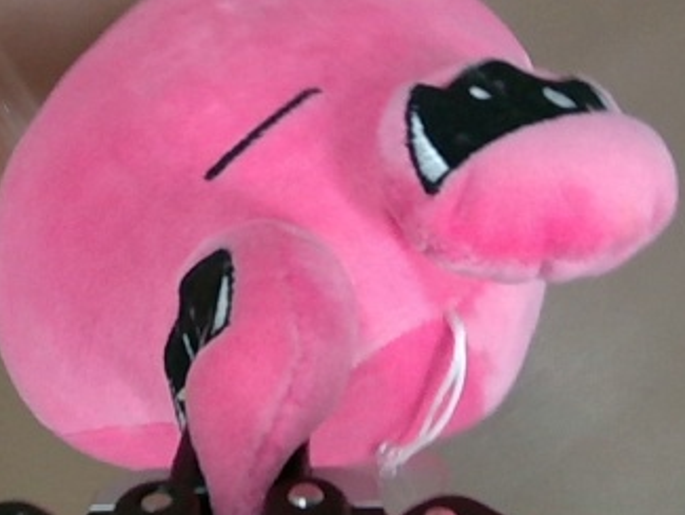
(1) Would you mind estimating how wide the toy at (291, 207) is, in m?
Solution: About 0.143 m
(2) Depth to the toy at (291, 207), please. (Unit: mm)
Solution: About 179 mm
